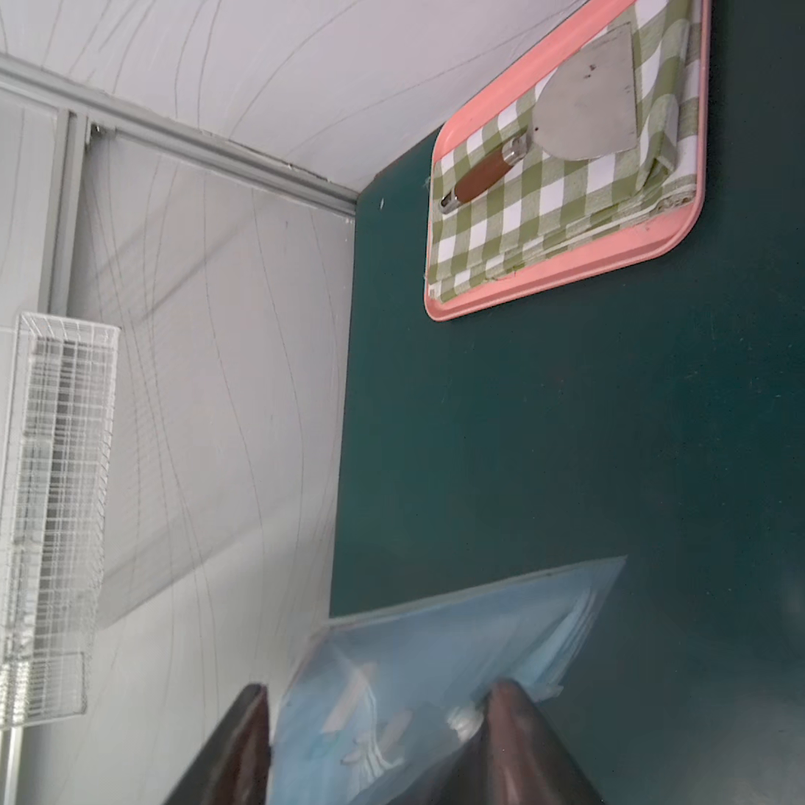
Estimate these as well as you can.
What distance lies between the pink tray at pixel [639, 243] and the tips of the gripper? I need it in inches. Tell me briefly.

approx 15.1 inches

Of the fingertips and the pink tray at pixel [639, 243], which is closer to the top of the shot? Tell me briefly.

The pink tray at pixel [639, 243] is closer to the top edge than the fingertips.

